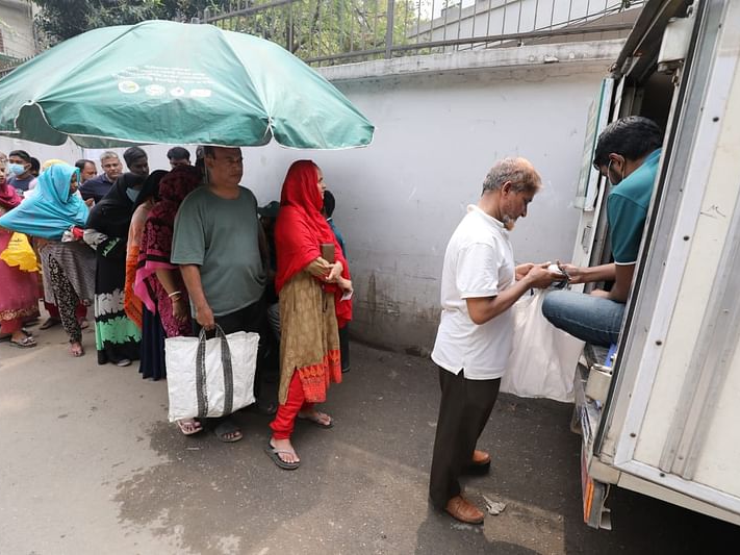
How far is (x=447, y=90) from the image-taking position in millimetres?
3371

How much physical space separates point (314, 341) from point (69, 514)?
1510 mm

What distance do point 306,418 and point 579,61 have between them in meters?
3.03

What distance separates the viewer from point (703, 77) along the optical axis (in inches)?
41.0

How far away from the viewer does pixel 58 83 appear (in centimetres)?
186

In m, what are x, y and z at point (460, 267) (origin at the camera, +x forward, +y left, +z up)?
(1.80, -0.38, 0.04)

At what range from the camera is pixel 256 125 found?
1.96 m

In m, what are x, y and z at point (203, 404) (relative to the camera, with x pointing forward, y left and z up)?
(2.51, 0.97, -0.74)

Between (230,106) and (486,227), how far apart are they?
124 centimetres

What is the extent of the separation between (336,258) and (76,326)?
9.50 ft

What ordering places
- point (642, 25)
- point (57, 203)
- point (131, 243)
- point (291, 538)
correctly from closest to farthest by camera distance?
1. point (642, 25)
2. point (291, 538)
3. point (131, 243)
4. point (57, 203)

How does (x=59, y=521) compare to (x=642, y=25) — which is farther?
(x=59, y=521)

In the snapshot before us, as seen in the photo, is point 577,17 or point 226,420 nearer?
point 226,420

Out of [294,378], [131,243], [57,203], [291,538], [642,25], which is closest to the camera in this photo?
[642,25]

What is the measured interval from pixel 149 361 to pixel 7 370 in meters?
1.31

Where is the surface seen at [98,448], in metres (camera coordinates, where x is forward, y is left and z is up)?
(2.72, 1.71, -1.08)

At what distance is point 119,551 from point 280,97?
7.48 feet

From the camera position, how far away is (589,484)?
137 cm

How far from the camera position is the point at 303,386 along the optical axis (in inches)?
104

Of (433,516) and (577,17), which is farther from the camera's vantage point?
(577,17)

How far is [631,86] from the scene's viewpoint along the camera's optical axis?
101 inches

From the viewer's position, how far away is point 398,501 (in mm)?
2323

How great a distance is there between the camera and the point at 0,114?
1959 mm
